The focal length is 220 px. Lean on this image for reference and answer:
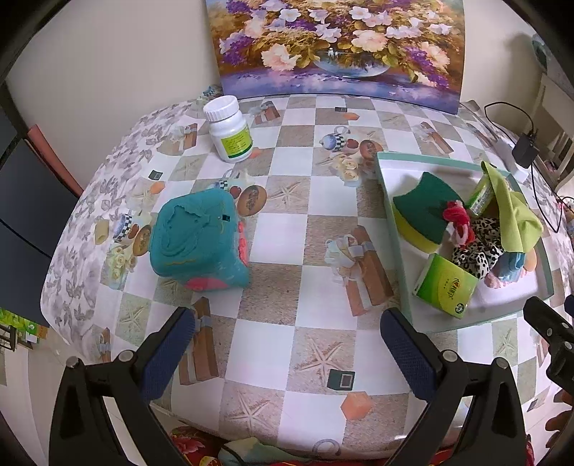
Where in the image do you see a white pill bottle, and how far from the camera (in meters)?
[231, 129], 0.275 meters

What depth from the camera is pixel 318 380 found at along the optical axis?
18.1 centimetres

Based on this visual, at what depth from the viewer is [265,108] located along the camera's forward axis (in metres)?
0.409

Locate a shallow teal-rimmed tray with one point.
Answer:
(386, 186)

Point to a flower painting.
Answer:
(341, 47)

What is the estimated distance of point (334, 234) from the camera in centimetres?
25.3

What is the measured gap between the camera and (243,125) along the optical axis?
0.928 ft

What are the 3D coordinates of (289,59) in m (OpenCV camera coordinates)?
(0.007, -0.418, 0.360)

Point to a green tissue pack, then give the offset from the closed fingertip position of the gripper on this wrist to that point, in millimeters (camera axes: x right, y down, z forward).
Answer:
(447, 284), offset (161, 4, 44)

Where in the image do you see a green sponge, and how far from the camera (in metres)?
[423,214], 0.211 metres

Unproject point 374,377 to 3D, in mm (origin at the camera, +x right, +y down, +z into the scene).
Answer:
(86, 127, 174)

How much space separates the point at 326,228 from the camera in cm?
25.7

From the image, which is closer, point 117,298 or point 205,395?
point 205,395

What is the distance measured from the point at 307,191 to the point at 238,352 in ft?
0.703

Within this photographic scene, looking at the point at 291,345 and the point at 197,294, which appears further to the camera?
the point at 197,294

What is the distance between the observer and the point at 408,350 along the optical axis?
74 mm

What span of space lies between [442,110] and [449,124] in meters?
0.075

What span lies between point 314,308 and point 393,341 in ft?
0.426

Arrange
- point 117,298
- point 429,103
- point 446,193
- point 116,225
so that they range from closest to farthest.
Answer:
point 446,193, point 117,298, point 116,225, point 429,103

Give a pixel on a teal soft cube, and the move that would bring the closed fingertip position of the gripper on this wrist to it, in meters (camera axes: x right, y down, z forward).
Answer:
(199, 240), offset (-0.069, -0.040, 0.037)

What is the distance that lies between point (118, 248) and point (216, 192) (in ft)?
0.755

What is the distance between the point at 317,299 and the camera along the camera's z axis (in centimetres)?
22.1

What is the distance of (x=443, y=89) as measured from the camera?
318mm
